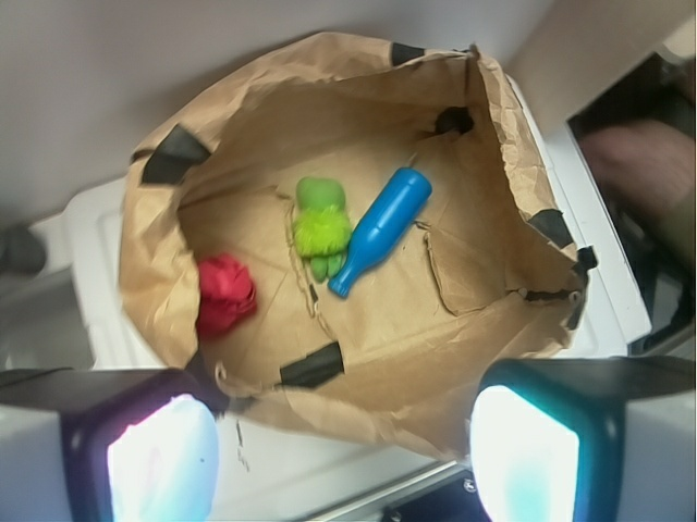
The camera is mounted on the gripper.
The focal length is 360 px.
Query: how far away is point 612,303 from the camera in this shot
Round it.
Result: Approximately 30 cm.
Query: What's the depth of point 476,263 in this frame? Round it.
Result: About 29 cm.
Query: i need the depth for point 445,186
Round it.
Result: Approximately 30 cm.
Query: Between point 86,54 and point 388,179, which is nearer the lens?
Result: Should be point 86,54.
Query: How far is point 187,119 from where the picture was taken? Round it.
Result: That's 19 cm.
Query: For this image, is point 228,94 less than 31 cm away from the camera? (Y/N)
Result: Y
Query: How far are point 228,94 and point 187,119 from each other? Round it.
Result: roughly 3 cm
